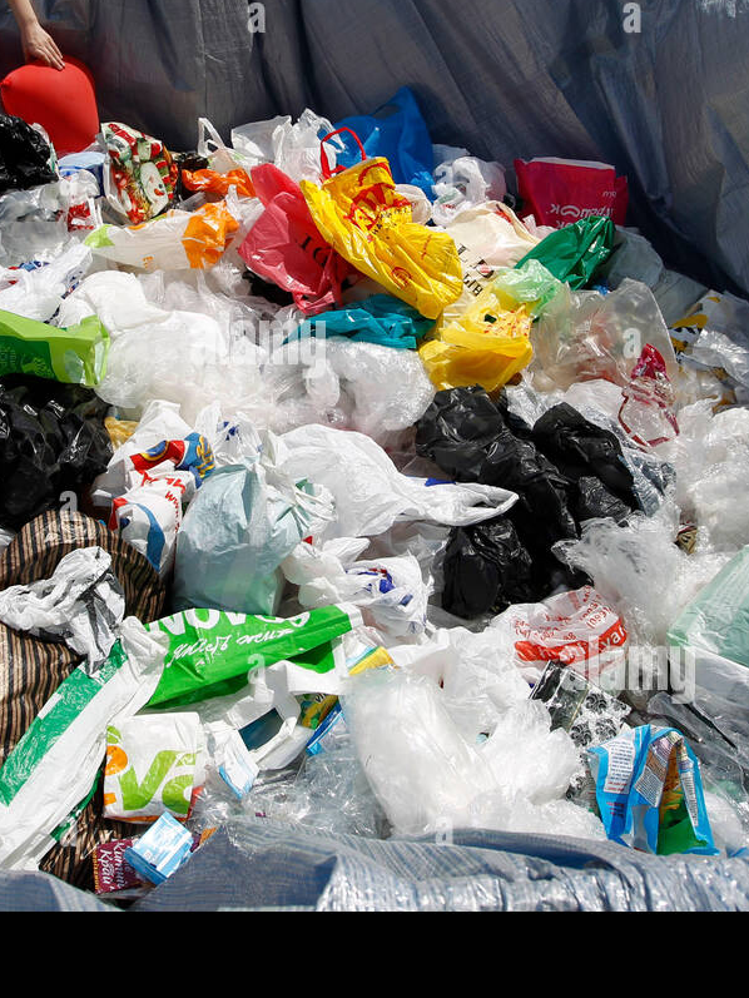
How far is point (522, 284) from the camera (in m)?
3.049
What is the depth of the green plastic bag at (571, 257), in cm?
323.6
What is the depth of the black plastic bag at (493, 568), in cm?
241.6
